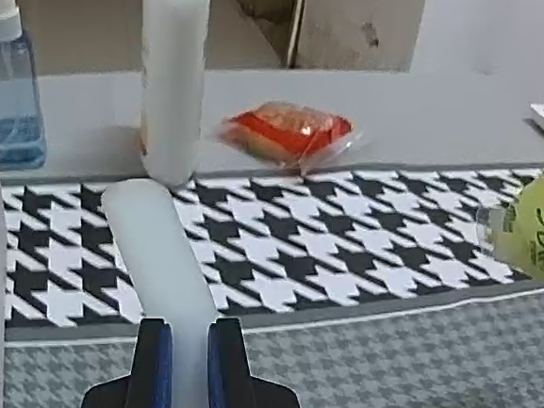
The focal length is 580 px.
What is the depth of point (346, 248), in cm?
32.9
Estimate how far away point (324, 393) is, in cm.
24.5
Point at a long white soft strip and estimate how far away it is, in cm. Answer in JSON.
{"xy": [160, 247], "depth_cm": 13.6}
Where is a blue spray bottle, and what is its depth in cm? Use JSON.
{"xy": [14, 87], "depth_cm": 34.7}
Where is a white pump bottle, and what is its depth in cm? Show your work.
Location: (174, 58)
Opposite edges: (142, 20), (208, 19)
Span in pixels = sqrt((208 - 142)^2 + (20 - 19)^2) = 66 px
True span: about 3.6 cm
Distance from the camera = focal length * true span / span in pixels = 580 * 3.6 / 66 = 31.6 cm
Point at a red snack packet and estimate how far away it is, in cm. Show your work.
Location: (292, 134)
Opposite edges: (228, 119), (339, 148)
Span in pixels = sqrt((339 - 228)^2 + (148 - 119)^2) = 115 px
True span: about 8.1 cm
Distance from the camera = focal length * true span / span in pixels = 580 * 8.1 / 115 = 40.9 cm
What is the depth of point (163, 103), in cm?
33.3
